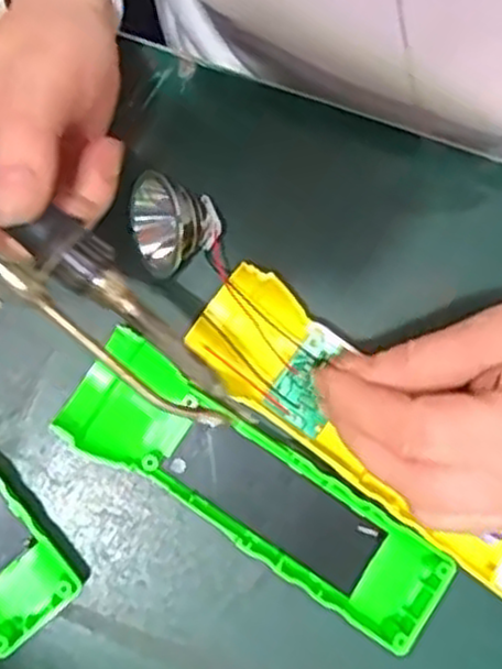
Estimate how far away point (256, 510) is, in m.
0.312
